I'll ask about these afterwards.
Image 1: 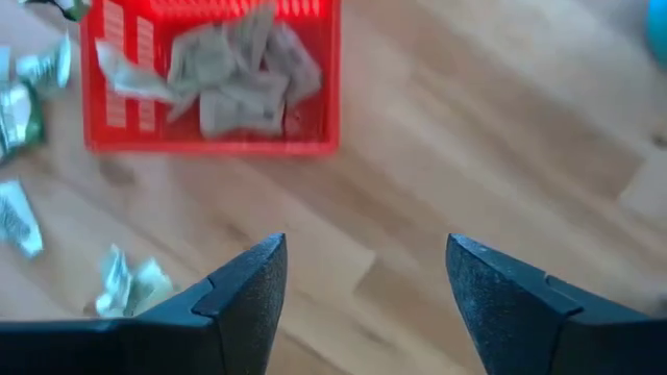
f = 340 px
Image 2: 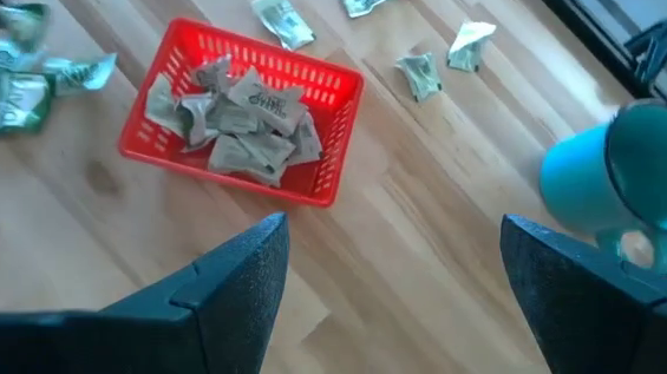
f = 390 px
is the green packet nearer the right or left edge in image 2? left
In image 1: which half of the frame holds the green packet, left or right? left
